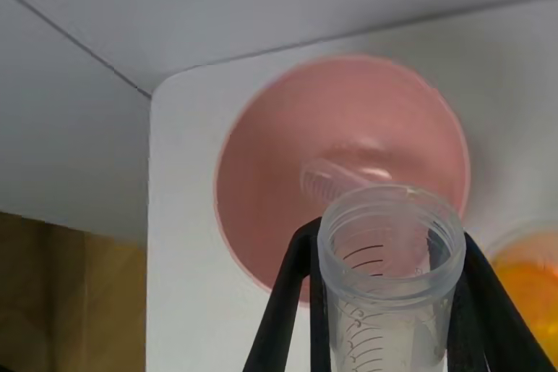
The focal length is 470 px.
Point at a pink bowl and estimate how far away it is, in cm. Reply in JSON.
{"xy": [350, 110], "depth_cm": 31.6}
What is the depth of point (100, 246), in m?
1.301
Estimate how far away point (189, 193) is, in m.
0.386
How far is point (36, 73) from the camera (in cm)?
37.3
